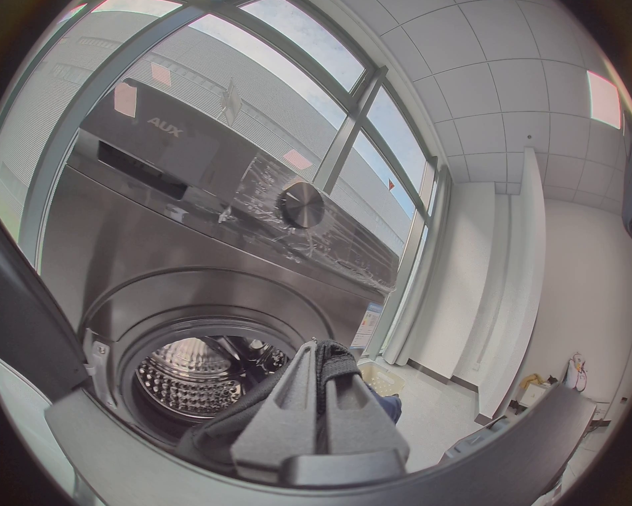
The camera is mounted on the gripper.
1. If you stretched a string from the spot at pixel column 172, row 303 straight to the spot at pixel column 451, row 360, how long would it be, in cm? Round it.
about 255 cm
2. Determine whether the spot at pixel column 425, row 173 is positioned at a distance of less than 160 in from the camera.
yes
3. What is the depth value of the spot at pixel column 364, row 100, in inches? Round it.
about 44 in
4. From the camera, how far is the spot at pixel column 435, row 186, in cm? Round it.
about 203 cm
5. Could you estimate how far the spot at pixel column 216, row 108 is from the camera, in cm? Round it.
about 69 cm
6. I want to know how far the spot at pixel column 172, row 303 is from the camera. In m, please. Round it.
about 0.16 m
